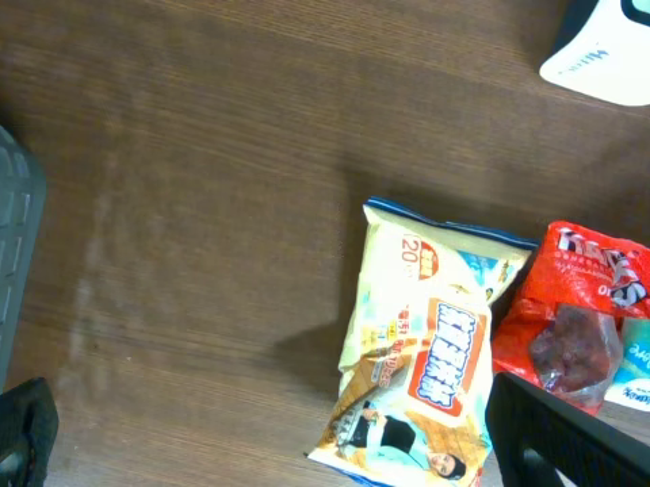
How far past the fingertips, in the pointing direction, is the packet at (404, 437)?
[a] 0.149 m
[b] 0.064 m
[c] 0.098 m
[a] 0.149 m
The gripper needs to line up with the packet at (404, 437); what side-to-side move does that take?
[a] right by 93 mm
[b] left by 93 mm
[a] right by 93 mm
